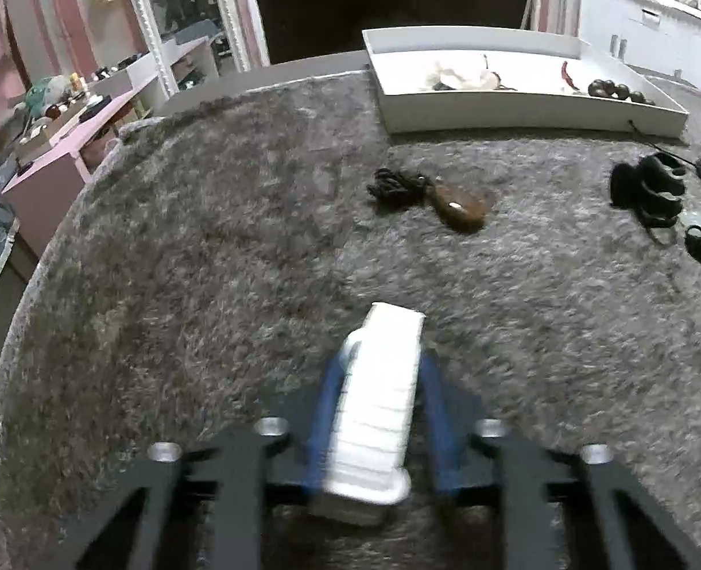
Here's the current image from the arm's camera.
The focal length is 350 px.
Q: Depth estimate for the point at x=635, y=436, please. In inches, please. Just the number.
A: 4.0
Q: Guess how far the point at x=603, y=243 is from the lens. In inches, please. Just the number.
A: 6.4
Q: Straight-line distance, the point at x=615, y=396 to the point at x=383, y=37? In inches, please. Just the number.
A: 18.0
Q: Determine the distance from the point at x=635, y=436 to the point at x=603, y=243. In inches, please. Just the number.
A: 4.4
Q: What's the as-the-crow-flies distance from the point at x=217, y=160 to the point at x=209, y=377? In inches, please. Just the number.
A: 7.5
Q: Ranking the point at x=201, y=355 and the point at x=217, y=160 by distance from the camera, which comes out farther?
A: point at x=217, y=160
